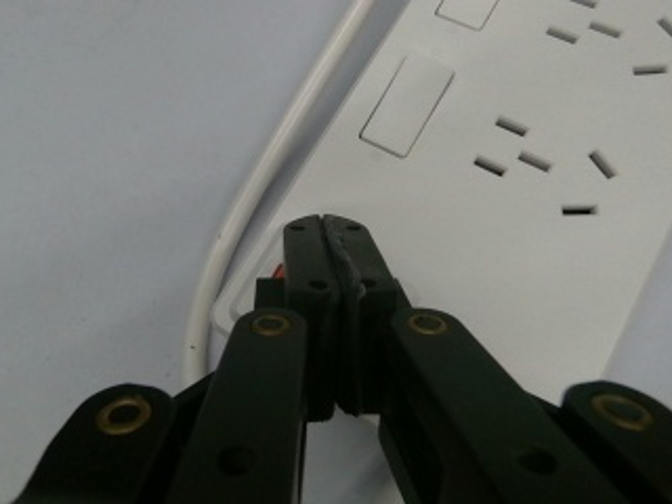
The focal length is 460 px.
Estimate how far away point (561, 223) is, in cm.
11.1
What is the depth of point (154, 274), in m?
0.146
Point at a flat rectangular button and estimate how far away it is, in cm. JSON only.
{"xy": [408, 103], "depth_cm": 12.3}
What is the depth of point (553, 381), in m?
0.103
